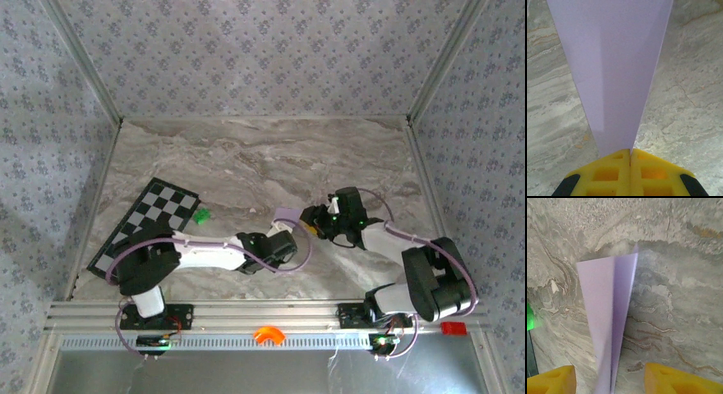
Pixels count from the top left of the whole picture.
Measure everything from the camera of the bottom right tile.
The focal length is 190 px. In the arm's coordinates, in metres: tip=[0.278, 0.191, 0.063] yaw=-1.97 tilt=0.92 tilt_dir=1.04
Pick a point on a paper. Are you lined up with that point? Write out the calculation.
Paper: pixel (607, 302)
Going straight down, the gripper lands at: (667, 341)
Error right in the image ≈ -0.058 m
Error up in the image ≈ 0.012 m
Image right, in the arm's axes = (cos(yaw), sin(yaw)) = (cos(-1.97), sin(-1.97)) = (-0.389, -0.921)
Image up, in the arm's axes = (-sin(yaw), cos(yaw)) = (0.921, -0.389)
Move = error right × image right + error up × image up = -0.058 × (-0.389, -0.921) + 0.012 × (0.921, -0.389) = (0.034, 0.049) m
Goal = tip + move = (0.278, 0.191) + (0.034, 0.049) = (0.312, 0.240) m
Distance to move = √(0.034² + 0.049²) = 0.060 m
Lined up (within 0.02 m)? 0.060 ≥ 0.02, so no
